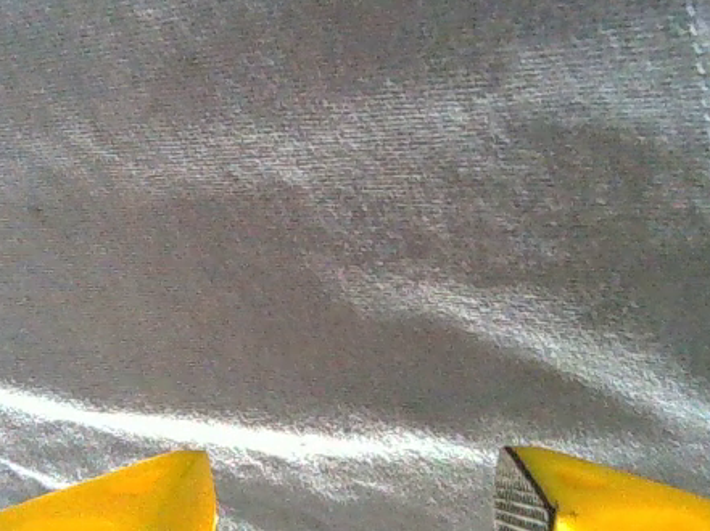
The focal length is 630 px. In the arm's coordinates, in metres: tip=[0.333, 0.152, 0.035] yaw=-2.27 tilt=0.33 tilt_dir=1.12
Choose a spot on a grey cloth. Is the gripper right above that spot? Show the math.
Grey cloth: pixel (345, 176)
Going straight down, the gripper lands at: (394, 375)
Error right in the picture ≈ -0.009 m
Error up in the picture ≈ 0.038 m
Picture right, in the arm's axes = (cos(yaw), sin(yaw)) = (cos(-2.27), sin(-2.27)) = (-0.644, -0.765)
Picture up, in the arm's axes = (-sin(yaw), cos(yaw)) = (0.765, -0.644)
Move = error right * picture right + error up * picture up = -0.009 * (-0.644, -0.765) + 0.038 * (0.765, -0.644) = (0.035, -0.018) m
Goal = tip + move = (0.333, 0.152) + (0.035, -0.018) = (0.368, 0.134) m
Distance to move = sqrt(0.035^2 + (-0.018)^2) = 0.039 m
Lined up (within 0.02 m)? 0.039 >= 0.02, so no
